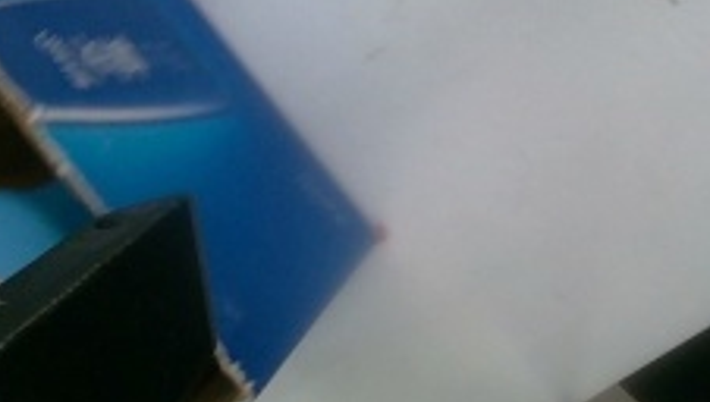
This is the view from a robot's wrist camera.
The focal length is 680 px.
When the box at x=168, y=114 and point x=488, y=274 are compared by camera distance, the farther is point x=488, y=274.
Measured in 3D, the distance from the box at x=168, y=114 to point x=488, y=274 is 183 millimetres.
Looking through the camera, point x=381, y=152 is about 360 millimetres away.
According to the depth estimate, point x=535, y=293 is 360 millimetres from the camera.
